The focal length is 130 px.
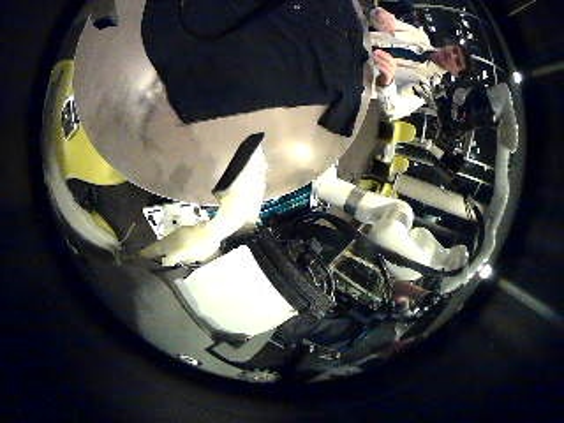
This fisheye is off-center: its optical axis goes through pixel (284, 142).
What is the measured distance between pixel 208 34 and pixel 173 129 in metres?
0.139

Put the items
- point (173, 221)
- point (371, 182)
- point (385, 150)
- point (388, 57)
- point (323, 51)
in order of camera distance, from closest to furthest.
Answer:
point (173, 221), point (323, 51), point (388, 57), point (371, 182), point (385, 150)

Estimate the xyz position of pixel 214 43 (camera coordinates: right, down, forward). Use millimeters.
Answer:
(-96, -137, 141)

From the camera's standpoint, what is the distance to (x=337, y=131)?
0.342m

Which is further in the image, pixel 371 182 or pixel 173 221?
pixel 371 182

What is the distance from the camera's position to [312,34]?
0.227 meters

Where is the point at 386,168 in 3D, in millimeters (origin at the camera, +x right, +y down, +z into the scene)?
(2398, 599, 2597)

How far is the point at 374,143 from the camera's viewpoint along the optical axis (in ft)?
8.309

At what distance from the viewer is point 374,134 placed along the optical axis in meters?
2.440

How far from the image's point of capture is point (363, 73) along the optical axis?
1.320 ft

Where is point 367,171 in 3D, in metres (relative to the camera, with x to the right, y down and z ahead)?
(1.842, 0.645, 2.618)

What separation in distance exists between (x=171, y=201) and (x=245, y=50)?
308mm

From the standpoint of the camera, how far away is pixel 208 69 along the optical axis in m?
0.150

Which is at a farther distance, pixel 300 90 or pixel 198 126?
pixel 300 90

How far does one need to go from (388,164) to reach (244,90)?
135.47 inches

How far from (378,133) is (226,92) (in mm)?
3207

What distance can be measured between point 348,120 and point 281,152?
23.2cm

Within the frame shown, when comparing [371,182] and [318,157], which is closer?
[318,157]

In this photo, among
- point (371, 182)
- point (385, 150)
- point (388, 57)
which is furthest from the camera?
point (385, 150)

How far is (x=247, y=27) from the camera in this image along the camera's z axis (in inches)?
6.25

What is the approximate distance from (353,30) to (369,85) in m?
0.225

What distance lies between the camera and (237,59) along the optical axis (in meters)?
0.168

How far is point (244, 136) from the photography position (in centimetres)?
20.9
